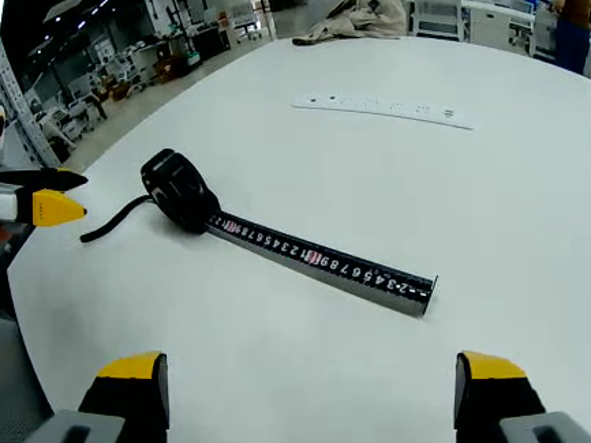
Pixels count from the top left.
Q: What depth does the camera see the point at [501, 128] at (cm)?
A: 33.5 cm.
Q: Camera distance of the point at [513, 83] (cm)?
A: 44.0 cm.
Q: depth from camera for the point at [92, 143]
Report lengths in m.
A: 3.058 m.
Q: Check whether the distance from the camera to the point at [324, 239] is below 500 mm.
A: Yes.
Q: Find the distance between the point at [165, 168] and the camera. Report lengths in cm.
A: 27.3 cm.
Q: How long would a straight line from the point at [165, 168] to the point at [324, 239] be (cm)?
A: 17.6 cm.
